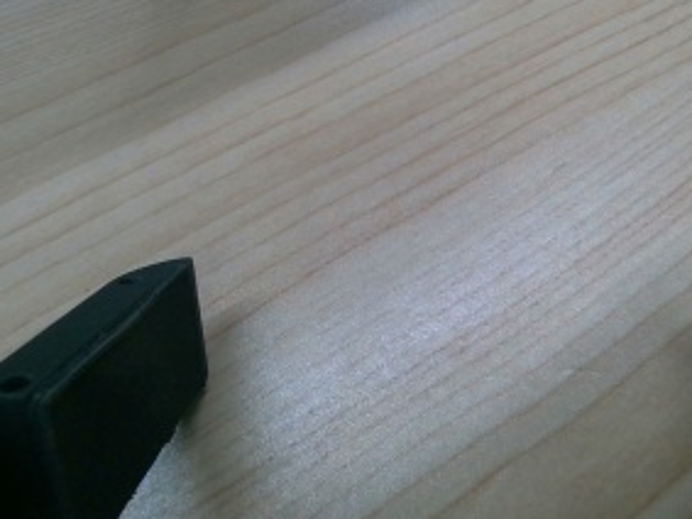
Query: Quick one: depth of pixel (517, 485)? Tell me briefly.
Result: Relative to the camera, pixel (517, 485) sits at a depth of 99 millimetres.
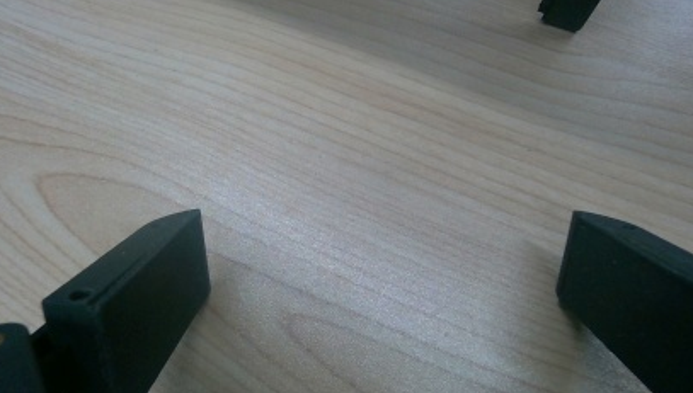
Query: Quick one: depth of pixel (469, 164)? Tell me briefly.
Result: Relative to the camera, pixel (469, 164) sits at a depth of 87 millimetres.
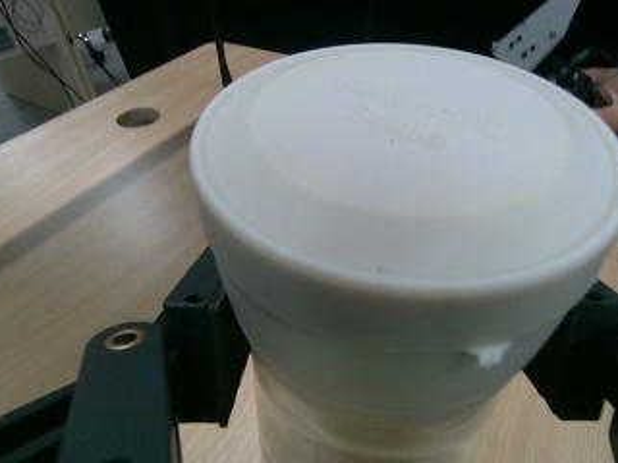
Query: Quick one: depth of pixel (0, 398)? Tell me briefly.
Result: Relative to the camera, pixel (0, 398) sits at a depth of 214 millimetres.
